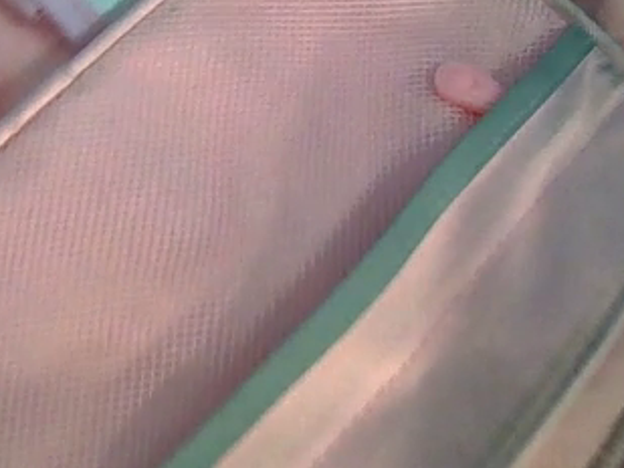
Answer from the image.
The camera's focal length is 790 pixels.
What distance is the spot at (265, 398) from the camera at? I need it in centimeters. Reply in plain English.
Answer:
Along the camera's viewing axis, the spot at (265, 398) is 19.2 centimeters out.
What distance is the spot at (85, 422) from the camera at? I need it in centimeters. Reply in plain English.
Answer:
Along the camera's viewing axis, the spot at (85, 422) is 19.5 centimeters out.
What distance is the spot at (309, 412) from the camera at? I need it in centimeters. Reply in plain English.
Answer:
Along the camera's viewing axis, the spot at (309, 412) is 19.4 centimeters out.
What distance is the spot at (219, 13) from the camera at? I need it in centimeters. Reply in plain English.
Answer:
Along the camera's viewing axis, the spot at (219, 13) is 23.4 centimeters out.
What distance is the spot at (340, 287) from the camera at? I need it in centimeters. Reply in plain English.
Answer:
Along the camera's viewing axis, the spot at (340, 287) is 20.5 centimeters out.
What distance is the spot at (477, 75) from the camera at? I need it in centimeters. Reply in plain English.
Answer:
Along the camera's viewing axis, the spot at (477, 75) is 23.4 centimeters out.
